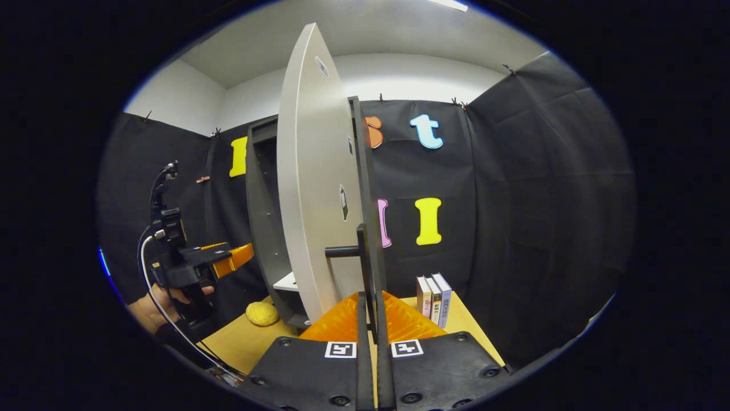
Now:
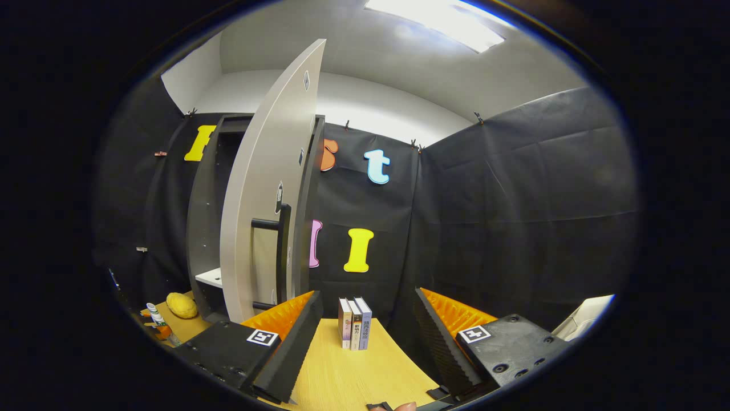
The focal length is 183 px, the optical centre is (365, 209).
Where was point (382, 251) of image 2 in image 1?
[453, 217]
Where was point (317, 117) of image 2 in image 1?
[350, 100]
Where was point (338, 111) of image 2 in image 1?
[367, 87]
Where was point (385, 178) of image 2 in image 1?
[439, 141]
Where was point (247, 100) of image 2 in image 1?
[266, 105]
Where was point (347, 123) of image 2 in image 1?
[380, 96]
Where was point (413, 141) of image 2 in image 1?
[454, 100]
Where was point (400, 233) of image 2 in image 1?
[467, 197]
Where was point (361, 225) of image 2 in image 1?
[426, 195]
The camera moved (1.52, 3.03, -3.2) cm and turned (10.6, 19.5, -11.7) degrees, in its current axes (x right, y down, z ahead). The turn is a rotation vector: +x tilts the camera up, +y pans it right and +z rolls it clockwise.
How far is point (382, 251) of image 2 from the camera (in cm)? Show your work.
Match in image 1: (453, 217)
Lens distortion: small
Corrected for the turn = (453, 217) rotated by (-10.6, -19.5, 11.7) degrees = (380, 260)
Shift in y = 260 - 251 = 9 px, too small to triangulate
Depth: about 107.1 cm
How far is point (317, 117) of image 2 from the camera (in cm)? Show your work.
Match in image 1: (350, 100)
Lens distortion: too large to triangulate
Depth: about 46.5 cm
